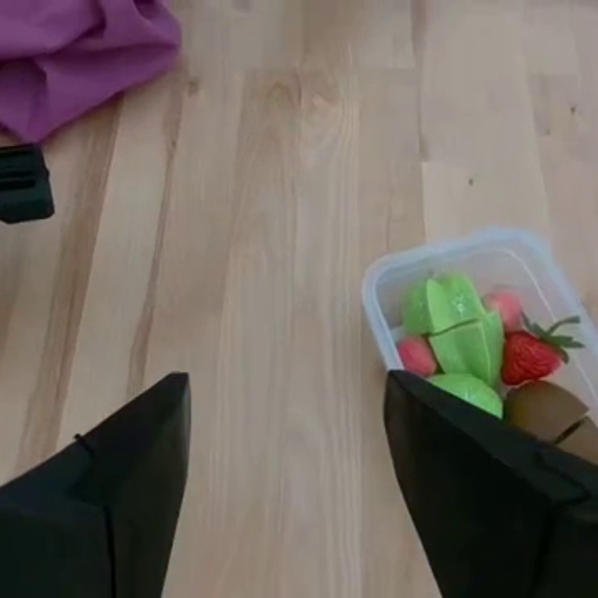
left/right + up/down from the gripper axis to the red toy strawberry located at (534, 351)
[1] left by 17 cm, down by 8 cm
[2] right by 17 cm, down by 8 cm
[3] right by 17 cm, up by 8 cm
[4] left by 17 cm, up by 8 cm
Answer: 2
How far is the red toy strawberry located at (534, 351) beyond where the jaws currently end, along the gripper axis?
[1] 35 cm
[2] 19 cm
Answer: 2
